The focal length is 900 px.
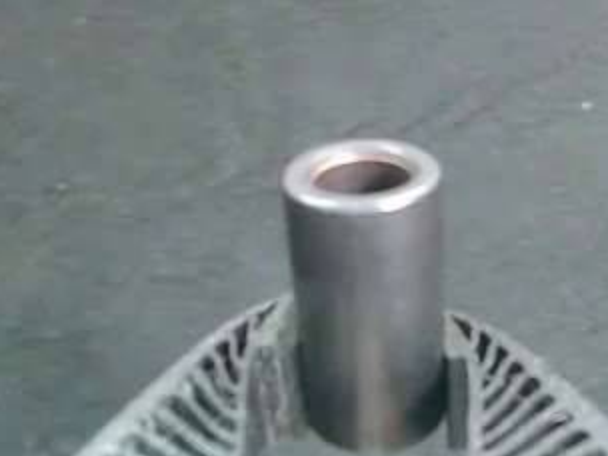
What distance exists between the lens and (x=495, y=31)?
24.3cm

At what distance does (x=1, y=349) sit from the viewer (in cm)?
19.9

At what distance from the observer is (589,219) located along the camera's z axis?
0.697 ft

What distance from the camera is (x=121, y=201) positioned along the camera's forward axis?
0.710 ft

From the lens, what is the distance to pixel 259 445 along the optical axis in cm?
10.8

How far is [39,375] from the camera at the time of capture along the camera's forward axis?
0.643 ft

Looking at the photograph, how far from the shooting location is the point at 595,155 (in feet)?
0.73

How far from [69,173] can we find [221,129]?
3.6cm

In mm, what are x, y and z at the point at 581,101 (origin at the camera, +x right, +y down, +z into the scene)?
(73, -34, 230)

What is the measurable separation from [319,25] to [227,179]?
54 mm

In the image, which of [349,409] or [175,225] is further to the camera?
[175,225]

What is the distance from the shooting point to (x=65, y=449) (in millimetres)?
188

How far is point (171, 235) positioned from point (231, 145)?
1.09 inches

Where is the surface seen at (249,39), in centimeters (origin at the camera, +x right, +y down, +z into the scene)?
(-1.4, -5.0, 24.1)

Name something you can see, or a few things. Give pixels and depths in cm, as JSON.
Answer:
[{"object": "steel sleeve", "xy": [363, 279], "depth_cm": 11.0}]

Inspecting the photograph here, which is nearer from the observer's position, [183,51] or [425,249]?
[425,249]

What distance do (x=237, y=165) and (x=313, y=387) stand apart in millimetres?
107
